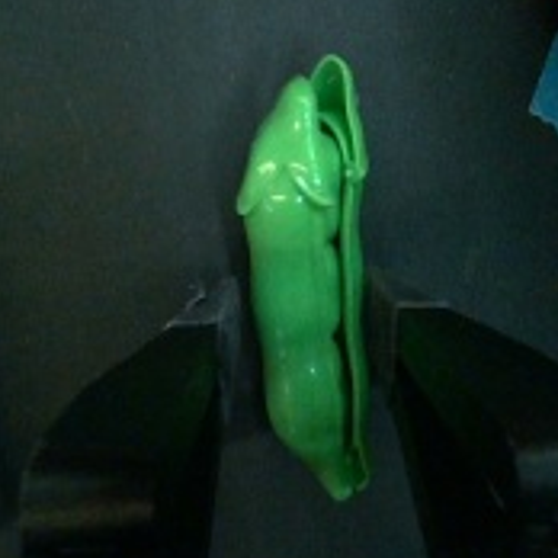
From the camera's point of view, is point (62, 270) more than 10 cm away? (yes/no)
yes

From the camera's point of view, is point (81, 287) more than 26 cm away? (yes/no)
no

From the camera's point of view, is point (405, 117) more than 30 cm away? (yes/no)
no

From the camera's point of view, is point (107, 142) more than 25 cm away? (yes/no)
no

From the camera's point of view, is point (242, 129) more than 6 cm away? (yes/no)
yes

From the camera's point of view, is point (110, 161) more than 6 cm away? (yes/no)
yes

